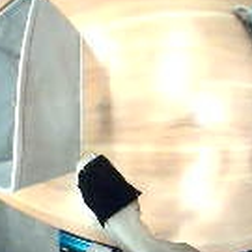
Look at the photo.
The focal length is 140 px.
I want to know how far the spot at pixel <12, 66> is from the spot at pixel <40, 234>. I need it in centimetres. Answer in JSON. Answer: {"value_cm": 172.9}
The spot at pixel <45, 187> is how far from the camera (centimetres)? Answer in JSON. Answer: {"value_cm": 28.6}
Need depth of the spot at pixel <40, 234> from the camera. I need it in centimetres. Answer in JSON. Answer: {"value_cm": 110.4}
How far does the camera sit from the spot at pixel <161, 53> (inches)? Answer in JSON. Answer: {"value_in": 10.2}
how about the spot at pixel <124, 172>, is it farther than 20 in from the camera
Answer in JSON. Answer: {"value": false}
